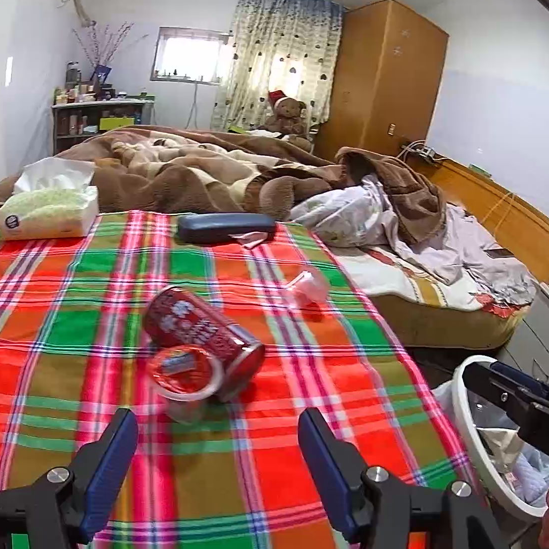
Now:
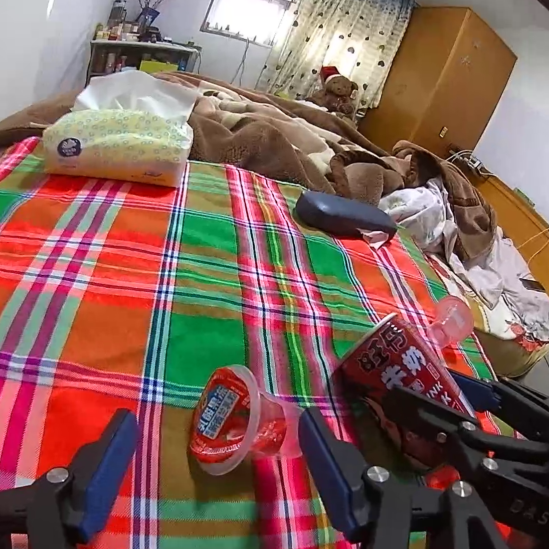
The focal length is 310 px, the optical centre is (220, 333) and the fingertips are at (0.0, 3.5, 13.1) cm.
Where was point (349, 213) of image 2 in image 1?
[223, 224]
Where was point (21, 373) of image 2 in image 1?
out of view
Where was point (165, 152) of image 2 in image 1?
[70, 214]
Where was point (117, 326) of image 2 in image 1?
[28, 320]
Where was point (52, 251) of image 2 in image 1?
[1, 288]
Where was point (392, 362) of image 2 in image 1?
[165, 313]
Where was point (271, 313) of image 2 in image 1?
[123, 303]
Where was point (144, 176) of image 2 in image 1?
[62, 232]
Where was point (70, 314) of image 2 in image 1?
[5, 318]
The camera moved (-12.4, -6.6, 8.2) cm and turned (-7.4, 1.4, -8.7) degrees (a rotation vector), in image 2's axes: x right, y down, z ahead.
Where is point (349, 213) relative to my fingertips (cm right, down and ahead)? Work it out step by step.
Same point in image 1: (223, 224)
Lens distortion: too large to triangulate
Depth ≈ 29.1 cm
Right of the camera ≈ 13.8 cm
Down from the camera ≈ -12.7 cm
Offset = (right, down, depth) - fingertips = (13.8, -12.7, 29.1) - (0.0, 3.5, 13.1) = (13.8, -16.2, 16.0) cm
Between the fingers? no
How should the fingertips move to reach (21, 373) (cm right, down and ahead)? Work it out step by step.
Same point in image 1: out of view, so can't triangulate
Depth ≈ 12.1 cm
Right of the camera ≈ -9.2 cm
Down from the camera ≈ 1.9 cm
Offset = (right, down, depth) - fingertips = (-9.2, 1.9, 12.1) - (0.0, 3.5, 13.1) = (-9.2, -1.6, -1.0) cm
Between the fingers? no
